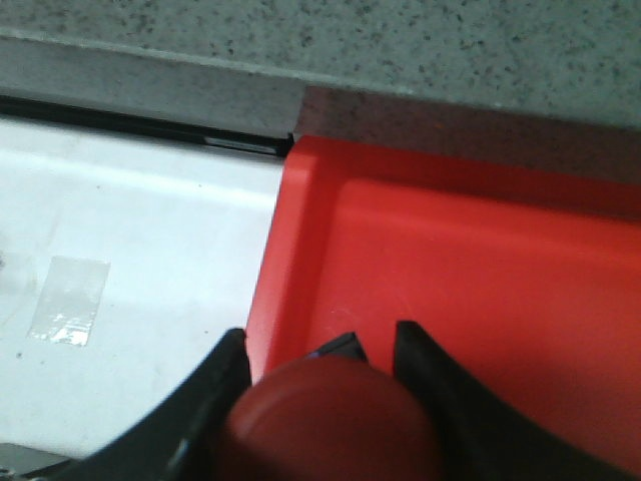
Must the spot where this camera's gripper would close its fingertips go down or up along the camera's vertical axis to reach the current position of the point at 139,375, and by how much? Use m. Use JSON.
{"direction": "down", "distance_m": 0.036}

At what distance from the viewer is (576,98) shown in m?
0.157

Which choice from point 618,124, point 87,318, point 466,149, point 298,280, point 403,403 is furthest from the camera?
point 87,318

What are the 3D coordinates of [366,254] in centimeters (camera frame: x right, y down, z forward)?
(2.4, 1.2, 24.1)

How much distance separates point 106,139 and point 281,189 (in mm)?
113

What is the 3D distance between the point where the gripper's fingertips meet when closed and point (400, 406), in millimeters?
35

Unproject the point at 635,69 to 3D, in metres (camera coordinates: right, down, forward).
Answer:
(0.102, -0.051, 0.159)

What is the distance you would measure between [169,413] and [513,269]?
194 millimetres

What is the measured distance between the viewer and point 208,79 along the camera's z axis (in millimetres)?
178

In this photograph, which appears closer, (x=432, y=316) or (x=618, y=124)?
(x=618, y=124)

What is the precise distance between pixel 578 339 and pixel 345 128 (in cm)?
14.1

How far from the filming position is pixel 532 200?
236 mm

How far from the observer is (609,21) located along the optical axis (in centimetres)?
16.5

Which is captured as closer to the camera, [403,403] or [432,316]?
[403,403]

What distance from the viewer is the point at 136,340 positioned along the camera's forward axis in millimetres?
236

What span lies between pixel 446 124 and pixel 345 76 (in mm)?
40

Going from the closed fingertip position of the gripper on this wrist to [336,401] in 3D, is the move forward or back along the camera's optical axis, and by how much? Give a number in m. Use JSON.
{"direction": "back", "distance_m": 0.033}

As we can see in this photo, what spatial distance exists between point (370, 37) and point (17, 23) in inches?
5.01

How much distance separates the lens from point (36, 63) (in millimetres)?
195

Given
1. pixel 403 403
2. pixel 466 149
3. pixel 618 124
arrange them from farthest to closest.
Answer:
pixel 466 149
pixel 618 124
pixel 403 403

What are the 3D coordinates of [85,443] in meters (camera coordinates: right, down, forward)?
(-0.103, 0.096, 0.222)

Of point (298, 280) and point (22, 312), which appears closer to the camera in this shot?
point (298, 280)

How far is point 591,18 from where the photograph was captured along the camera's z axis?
166 mm

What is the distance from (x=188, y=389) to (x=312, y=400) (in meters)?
0.022

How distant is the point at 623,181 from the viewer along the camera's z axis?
190mm

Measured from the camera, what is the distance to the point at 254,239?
0.248 m

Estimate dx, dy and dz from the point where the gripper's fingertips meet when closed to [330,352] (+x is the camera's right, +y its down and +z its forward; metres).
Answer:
(0.002, 0.015, 0.072)
